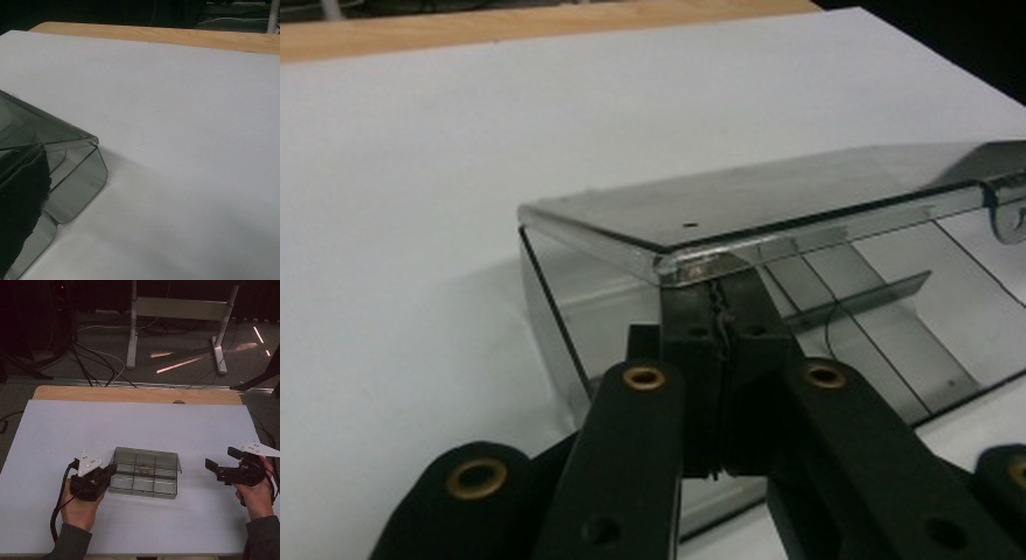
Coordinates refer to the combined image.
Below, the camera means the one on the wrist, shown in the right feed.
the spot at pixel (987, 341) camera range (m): 0.25
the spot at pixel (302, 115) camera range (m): 0.28
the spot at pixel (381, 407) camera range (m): 0.18
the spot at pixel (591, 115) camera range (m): 0.32
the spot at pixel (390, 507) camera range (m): 0.16
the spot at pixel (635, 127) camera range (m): 0.32
